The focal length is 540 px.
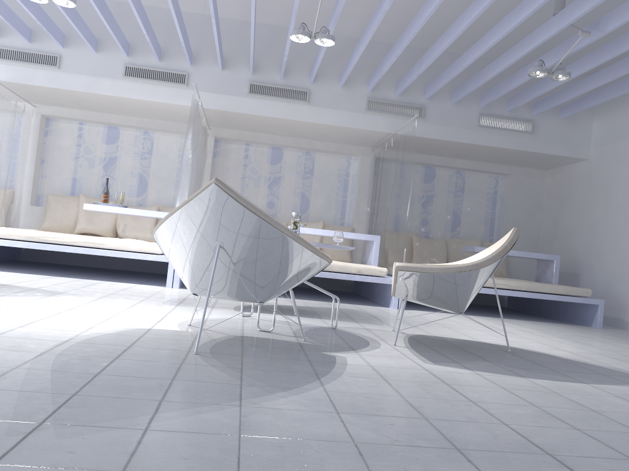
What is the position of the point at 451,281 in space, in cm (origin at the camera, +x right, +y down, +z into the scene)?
(75, 25, 299)

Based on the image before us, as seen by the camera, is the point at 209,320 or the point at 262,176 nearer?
the point at 209,320

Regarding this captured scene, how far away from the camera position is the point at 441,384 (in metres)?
2.20

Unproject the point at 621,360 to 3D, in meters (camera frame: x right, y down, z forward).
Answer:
(1.92, 0.79, 3.42)

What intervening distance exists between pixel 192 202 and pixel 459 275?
1489 mm

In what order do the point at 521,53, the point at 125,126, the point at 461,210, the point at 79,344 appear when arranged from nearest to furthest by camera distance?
the point at 79,344 < the point at 521,53 < the point at 125,126 < the point at 461,210

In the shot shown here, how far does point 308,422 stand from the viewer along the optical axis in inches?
60.0

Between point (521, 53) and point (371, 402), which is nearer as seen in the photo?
point (371, 402)

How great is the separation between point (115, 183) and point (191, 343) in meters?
5.34

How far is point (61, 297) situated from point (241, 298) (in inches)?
69.2

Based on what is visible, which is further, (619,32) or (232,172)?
(232,172)

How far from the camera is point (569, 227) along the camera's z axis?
7105 mm

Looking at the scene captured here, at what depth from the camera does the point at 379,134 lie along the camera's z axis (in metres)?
6.66

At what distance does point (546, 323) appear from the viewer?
5610 mm

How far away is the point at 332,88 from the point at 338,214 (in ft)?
6.19

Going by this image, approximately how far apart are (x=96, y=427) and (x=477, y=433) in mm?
1042

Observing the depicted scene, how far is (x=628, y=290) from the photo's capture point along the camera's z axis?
5895 mm

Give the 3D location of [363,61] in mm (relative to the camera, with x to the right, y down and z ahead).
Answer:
(581, -2081, 6486)

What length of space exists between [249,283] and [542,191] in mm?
6421

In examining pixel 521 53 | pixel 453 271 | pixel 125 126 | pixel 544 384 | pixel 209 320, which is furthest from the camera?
pixel 125 126

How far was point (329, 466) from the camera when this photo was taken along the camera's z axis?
1221 millimetres

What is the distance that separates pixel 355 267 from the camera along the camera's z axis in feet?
17.7

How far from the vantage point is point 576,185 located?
7045 mm
